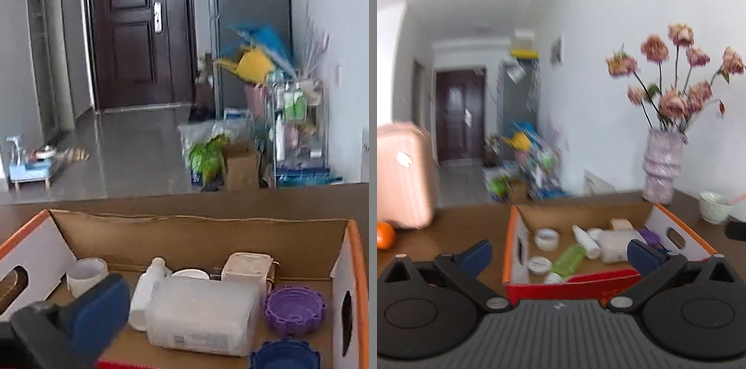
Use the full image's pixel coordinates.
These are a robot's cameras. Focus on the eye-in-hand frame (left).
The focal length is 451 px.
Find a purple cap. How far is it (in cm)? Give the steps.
Pixel: (294, 310)
Edges: (263, 311), (326, 311)
Size in the image = 326 - 263 = 63 px
Actual size ~ 5.3 cm
Distance = focal length * actual size / size in the image = 451 * 5.3 / 63 = 37.9 cm
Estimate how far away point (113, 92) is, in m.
4.74
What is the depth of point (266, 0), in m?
2.92
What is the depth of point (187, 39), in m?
4.63
